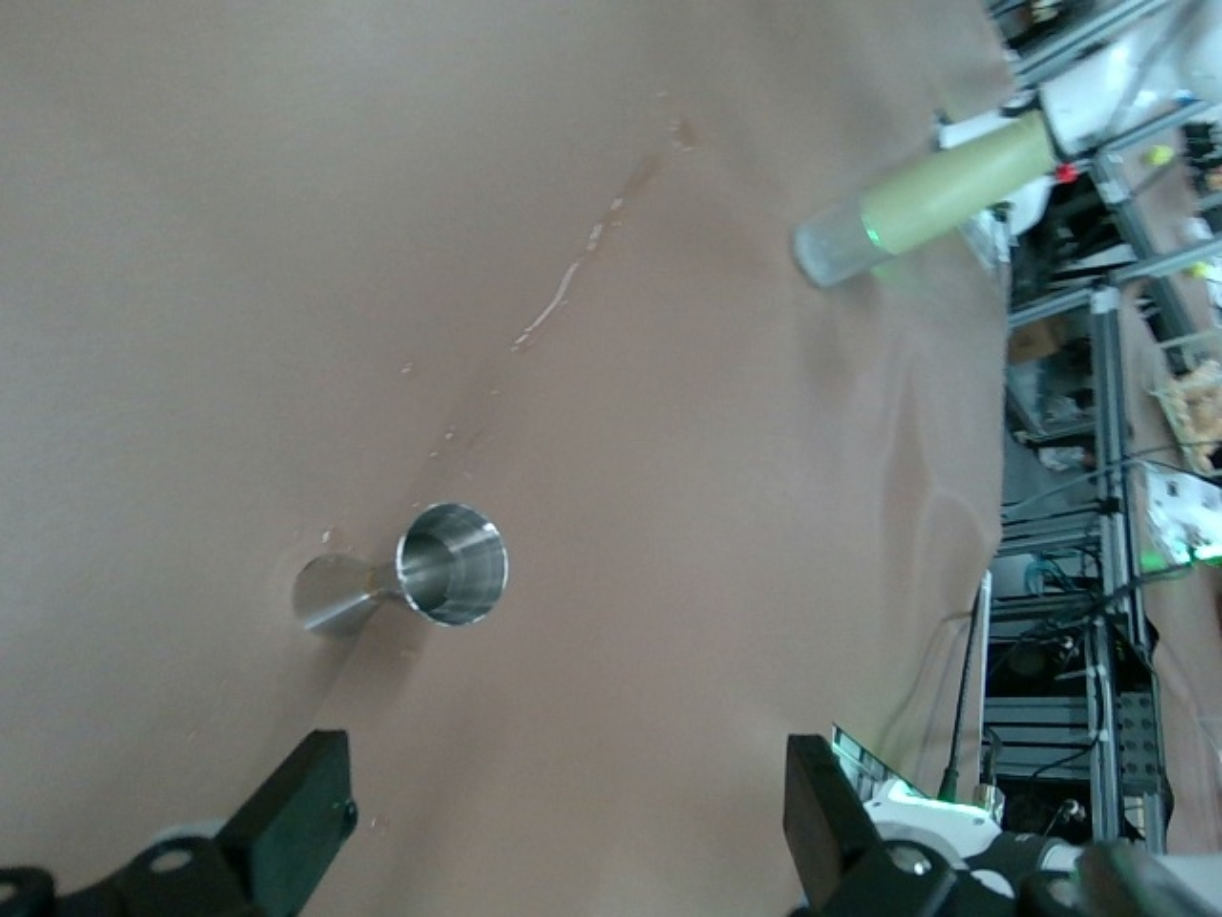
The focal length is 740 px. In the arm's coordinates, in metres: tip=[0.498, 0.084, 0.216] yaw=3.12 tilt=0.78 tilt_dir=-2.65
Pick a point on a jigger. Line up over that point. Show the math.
Jigger: pixel (337, 591)
Where the gripper would land: (265, 710)
Error right in the image ~ 0.030 m
Error up in the image ~ 0.056 m
Image right, in the arm's axes = (cos(yaw), sin(yaw)) = (cos(3.12), sin(3.12)) = (-1.000, 0.022)
Image up, in the arm's axes = (-sin(yaw), cos(yaw)) = (-0.022, -1.000)
Move = error right * image right + error up * image up = 0.030 * (-1.000, 0.022) + 0.056 * (-0.022, -1.000) = (-0.031, -0.055) m
New position = tip + move = (0.498, 0.084) + (-0.031, -0.055) = (0.467, 0.029) m
Distance to move = sqrt((-0.031)**2 + (-0.055)**2) = 0.063 m
Lined up to begin with (within 0.02 m)? 0.063 >= 0.02, so no
